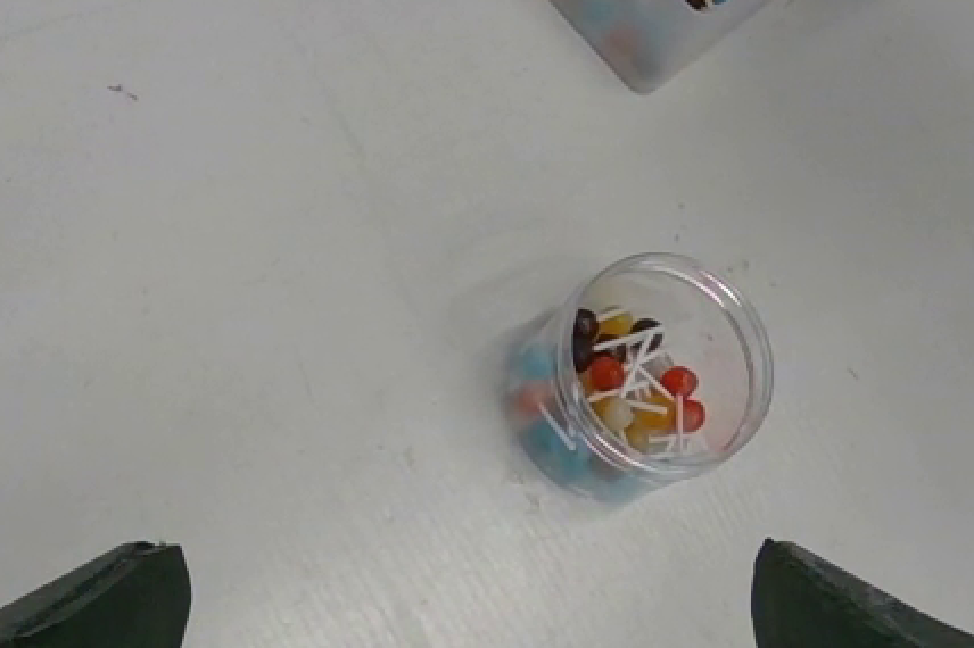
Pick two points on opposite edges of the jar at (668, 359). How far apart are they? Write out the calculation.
True span: about 9.6 cm
Edge pixels: (554, 474), (734, 294)
Span in pixels = sqrt((734 - 554)^2 + (474 - 294)^2) = 255 px
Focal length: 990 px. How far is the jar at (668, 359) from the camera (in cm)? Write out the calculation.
Depth = focal length * true span / span in pixels = 990 * 9.6 / 255 = 37.3 cm
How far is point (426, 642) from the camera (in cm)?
36.5
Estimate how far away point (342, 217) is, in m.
0.400
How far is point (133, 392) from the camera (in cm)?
35.9
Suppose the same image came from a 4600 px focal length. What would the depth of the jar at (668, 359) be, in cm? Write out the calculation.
Depth = focal length * true span / span in pixels = 4600 * 9.6 / 255 = 173.2 cm
